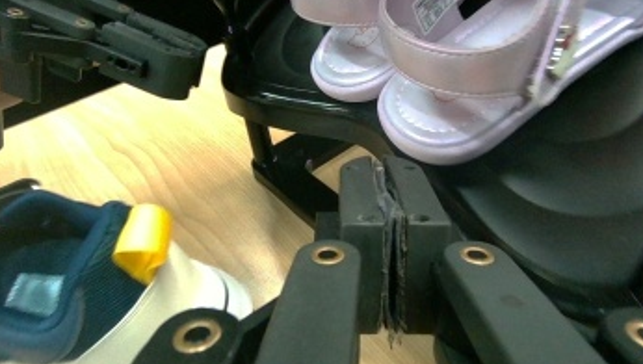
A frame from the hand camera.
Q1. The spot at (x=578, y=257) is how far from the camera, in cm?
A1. 12.8 cm.

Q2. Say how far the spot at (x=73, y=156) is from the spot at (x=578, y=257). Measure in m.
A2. 0.403 m.

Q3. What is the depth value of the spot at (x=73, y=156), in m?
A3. 0.380 m.

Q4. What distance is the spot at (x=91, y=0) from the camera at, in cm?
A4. 18.9 cm.

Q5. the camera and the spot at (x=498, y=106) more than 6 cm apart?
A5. Yes.

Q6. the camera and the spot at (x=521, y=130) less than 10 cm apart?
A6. No.

